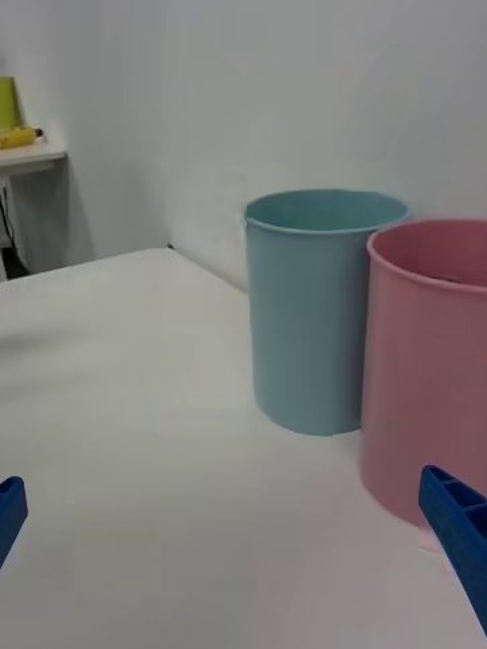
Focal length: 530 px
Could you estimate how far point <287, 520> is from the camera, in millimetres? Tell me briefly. The camera is 451 mm from point <287, 520>.
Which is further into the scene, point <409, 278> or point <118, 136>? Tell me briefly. My answer is point <118, 136>.
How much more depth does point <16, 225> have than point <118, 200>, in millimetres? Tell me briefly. by 1699 mm
